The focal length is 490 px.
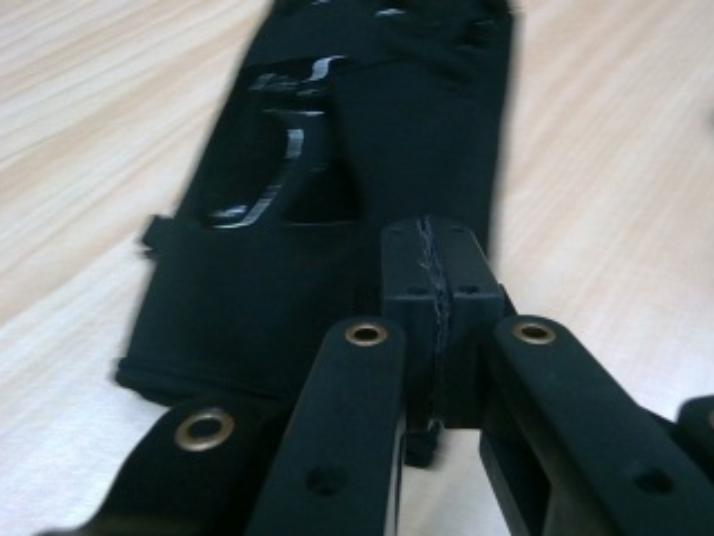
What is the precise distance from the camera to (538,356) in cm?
6.9

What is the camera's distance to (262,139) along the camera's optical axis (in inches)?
6.20

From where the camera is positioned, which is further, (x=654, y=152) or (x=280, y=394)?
(x=654, y=152)

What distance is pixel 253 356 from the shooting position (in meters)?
0.120

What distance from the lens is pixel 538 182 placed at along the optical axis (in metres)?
0.164

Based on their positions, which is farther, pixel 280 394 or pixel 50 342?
pixel 50 342

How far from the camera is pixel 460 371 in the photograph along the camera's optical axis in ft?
0.277

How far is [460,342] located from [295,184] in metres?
0.082

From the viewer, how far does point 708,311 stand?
0.471 feet

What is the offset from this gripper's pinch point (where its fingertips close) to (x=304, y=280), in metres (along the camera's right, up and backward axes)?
(-0.030, -0.001, -0.015)

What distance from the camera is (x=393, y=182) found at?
14.0cm

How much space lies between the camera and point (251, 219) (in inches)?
5.60

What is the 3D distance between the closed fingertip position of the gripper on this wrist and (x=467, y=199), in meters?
0.040

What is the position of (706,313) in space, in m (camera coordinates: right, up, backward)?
(0.109, -0.014, -0.143)

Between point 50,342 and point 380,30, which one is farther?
point 380,30

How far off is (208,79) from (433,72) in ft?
0.277

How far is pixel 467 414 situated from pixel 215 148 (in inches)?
4.83

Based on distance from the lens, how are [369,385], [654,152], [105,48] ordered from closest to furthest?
[369,385] → [654,152] → [105,48]

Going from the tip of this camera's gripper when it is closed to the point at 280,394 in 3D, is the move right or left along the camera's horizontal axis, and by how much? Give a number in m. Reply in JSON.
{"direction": "left", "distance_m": 0.033}

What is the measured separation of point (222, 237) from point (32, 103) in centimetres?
9.9

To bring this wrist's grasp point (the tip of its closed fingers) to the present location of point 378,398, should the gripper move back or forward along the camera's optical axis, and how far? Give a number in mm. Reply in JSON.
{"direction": "back", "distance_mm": 49}

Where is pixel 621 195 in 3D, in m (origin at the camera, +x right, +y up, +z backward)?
(0.092, 0.025, -0.162)

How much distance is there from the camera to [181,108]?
0.586 feet

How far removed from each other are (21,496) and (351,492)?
0.380 ft

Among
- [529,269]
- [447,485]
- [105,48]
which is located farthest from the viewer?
[105,48]

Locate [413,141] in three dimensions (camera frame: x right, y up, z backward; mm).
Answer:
(18, 39, -147)

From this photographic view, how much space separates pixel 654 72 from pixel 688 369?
12.5 centimetres
